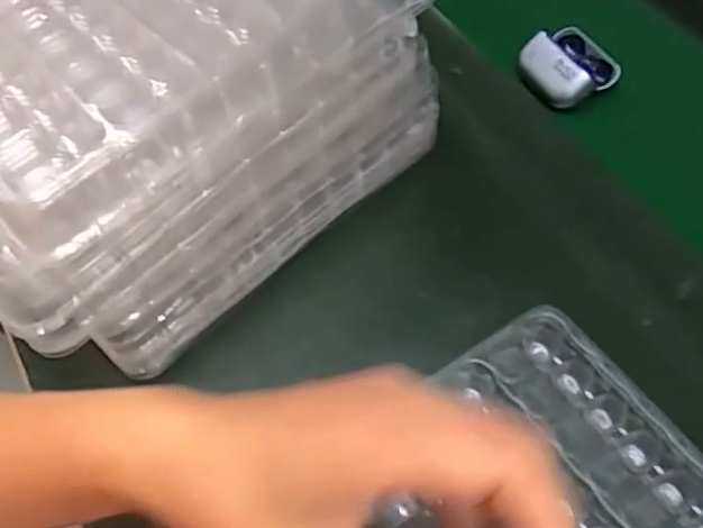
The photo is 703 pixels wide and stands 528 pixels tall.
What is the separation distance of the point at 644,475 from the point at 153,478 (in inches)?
9.59

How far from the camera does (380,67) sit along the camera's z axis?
0.381m

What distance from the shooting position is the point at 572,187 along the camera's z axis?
44.1cm

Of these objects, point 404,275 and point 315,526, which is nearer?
point 315,526

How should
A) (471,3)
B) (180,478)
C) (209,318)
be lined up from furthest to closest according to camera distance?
(471,3) → (209,318) → (180,478)

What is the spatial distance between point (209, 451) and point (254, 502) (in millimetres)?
25

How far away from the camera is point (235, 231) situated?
0.384 m

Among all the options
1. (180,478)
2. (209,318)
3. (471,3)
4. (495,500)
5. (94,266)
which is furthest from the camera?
(471,3)

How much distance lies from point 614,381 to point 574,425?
1.25 inches

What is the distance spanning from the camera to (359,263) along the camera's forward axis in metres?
0.447

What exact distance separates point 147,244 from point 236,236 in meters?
0.061

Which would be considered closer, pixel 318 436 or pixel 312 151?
pixel 318 436

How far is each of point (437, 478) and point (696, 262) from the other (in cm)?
27.2

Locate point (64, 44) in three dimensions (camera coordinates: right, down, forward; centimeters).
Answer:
(-14.4, -11.0, 34.4)

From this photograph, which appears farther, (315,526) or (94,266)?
(94,266)

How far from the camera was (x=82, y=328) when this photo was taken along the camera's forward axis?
0.339m

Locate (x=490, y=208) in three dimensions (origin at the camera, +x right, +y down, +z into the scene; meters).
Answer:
(0.093, -0.037, 0.457)

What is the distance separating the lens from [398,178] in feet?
1.552

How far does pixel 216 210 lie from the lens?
0.358 m

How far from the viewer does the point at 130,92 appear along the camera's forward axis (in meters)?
0.324

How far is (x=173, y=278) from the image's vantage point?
1.207ft

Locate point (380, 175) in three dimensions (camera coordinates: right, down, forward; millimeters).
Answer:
(19, -58, 449)

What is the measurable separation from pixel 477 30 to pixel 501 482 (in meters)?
0.473
